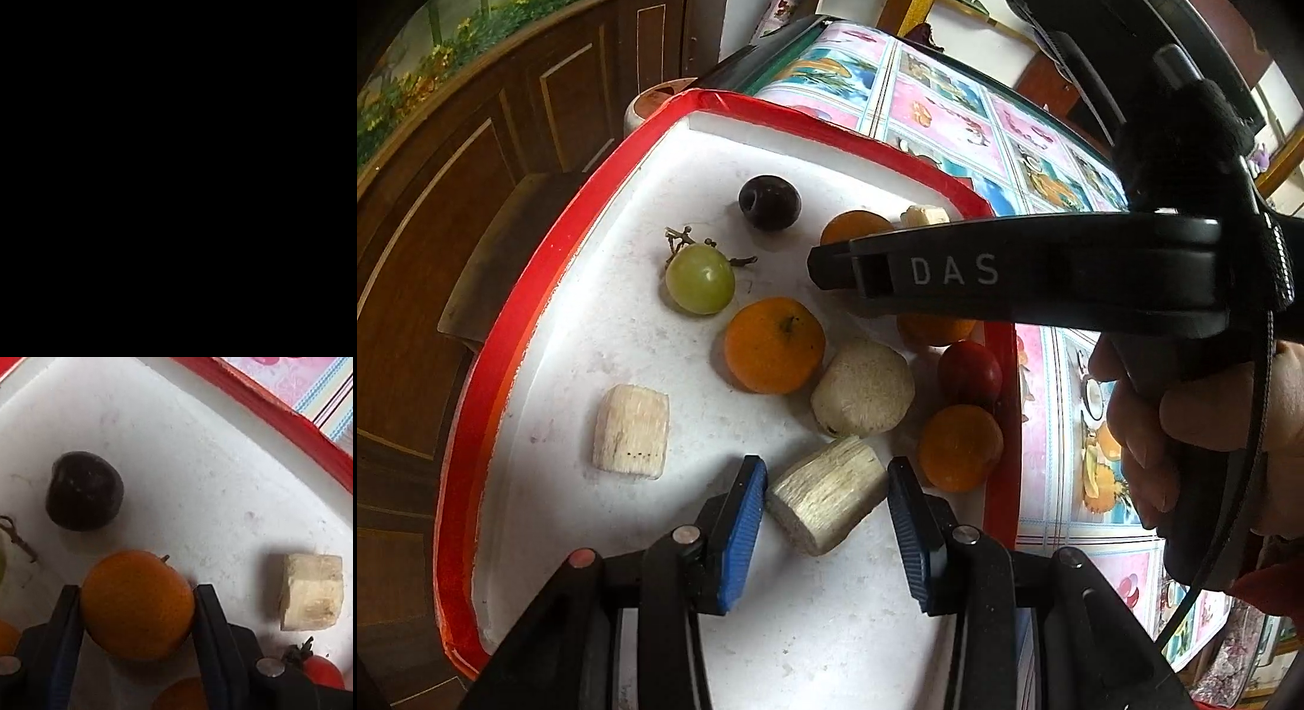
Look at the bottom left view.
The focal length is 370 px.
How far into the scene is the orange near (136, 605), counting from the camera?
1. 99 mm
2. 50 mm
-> 1.
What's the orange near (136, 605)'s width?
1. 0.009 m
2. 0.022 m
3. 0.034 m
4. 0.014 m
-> 3.
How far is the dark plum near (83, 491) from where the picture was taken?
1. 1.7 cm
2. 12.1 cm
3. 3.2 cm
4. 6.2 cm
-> 2.
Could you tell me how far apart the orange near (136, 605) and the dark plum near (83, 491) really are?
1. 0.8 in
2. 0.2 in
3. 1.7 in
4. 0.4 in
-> 3.
